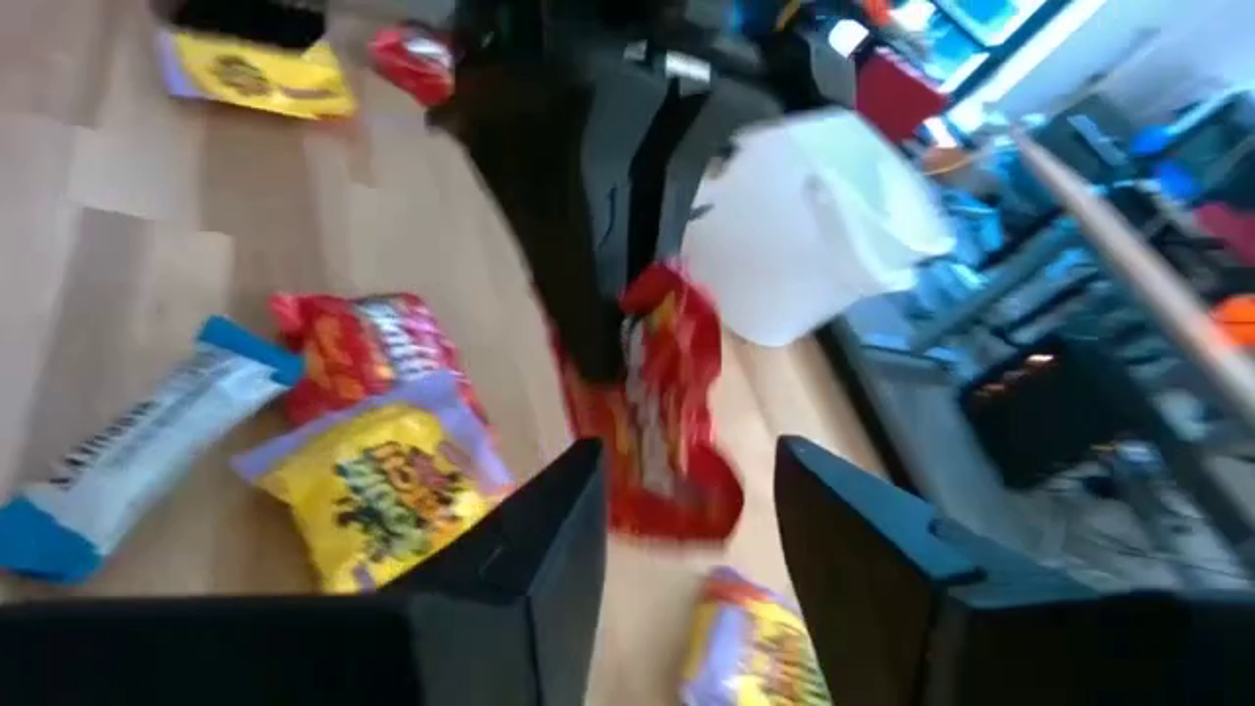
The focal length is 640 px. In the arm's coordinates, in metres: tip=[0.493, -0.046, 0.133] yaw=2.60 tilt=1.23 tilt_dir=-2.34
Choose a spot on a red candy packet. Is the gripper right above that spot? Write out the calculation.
Red candy packet: at (677, 497)
Where the gripper would land: (424, 690)
Error right in the image ≈ 0.021 m
Error up in the image ≈ 0.020 m
Image right, in the arm's axes = (cos(yaw), sin(yaw)) = (cos(2.60), sin(2.60)) = (-0.857, 0.516)
Image up, in the arm's axes = (-sin(yaw), cos(yaw)) = (-0.516, -0.857)
Move = error right * image right + error up * image up = 0.021 * (-0.857, 0.516) + 0.020 * (-0.516, -0.857) = (-0.028, -0.006) m
Target = tip + move = (0.493, -0.046) + (-0.028, -0.006) = (0.465, -0.052) m
Length of the move = sqrt((-0.028)^2 + (-0.006)^2) = 0.029 m
Lined up (within 0.02 m)? 0.029 >= 0.02, so no
